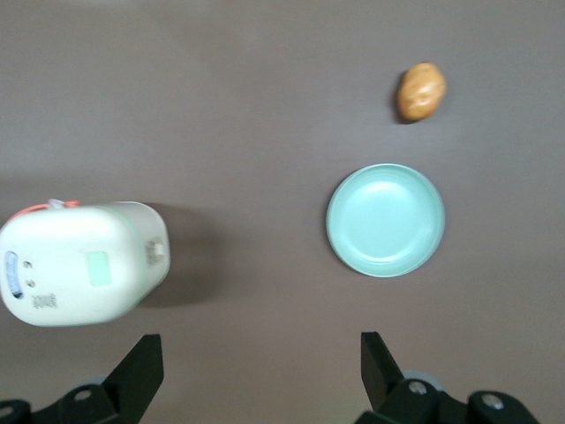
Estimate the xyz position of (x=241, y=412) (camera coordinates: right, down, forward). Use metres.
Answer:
(-0.087, 0.386, 0.653)

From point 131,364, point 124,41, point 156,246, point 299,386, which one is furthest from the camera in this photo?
point 299,386

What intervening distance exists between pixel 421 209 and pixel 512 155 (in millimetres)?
189

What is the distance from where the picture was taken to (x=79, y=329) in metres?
0.638

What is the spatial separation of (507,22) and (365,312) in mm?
560

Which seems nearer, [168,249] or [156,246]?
[156,246]

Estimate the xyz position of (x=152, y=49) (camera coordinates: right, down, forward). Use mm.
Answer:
(-233, -284, 585)

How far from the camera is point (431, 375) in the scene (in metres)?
0.640

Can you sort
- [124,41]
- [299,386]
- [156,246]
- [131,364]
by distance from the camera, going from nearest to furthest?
[131,364], [156,246], [124,41], [299,386]

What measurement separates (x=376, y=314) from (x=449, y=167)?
29.6 cm

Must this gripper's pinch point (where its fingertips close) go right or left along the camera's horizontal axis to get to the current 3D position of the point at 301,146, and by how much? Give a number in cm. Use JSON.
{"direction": "right", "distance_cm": 3.6}

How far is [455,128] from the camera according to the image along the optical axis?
59.3 cm

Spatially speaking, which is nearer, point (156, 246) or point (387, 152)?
point (156, 246)

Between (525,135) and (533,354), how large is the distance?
16.04 inches

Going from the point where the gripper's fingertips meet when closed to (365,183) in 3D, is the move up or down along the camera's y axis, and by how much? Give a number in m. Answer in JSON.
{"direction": "up", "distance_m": 0.105}

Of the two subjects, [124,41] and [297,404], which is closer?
[124,41]

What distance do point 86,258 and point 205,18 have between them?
1.420 feet

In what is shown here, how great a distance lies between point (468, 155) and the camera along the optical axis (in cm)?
59.7

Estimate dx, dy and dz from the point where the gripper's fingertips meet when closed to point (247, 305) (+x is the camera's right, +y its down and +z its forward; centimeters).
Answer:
(-6.2, 11.8, 47.6)

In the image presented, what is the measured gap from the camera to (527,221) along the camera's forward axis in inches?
23.94

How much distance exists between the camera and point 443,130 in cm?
59.3

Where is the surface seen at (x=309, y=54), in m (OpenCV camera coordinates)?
(0.039, -0.272, 0.583)

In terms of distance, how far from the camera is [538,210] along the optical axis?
1.987 feet

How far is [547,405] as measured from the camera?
0.644 meters

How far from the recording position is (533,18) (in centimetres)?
57.2

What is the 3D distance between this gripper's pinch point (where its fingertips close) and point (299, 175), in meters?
0.466

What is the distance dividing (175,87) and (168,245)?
0.279 m
